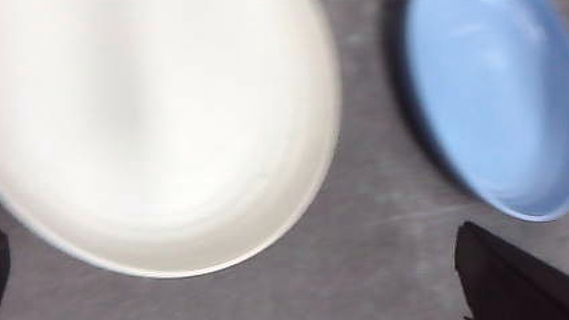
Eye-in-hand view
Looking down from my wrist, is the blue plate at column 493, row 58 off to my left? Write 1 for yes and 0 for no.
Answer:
0
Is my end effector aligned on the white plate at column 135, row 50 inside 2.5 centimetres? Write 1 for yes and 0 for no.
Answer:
0
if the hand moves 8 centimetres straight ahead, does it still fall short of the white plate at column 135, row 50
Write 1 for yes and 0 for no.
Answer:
1
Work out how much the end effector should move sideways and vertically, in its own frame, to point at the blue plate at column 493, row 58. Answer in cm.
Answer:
19.4 centimetres right / 6.2 centimetres down
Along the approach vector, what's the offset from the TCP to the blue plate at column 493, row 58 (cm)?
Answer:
33.6 centimetres
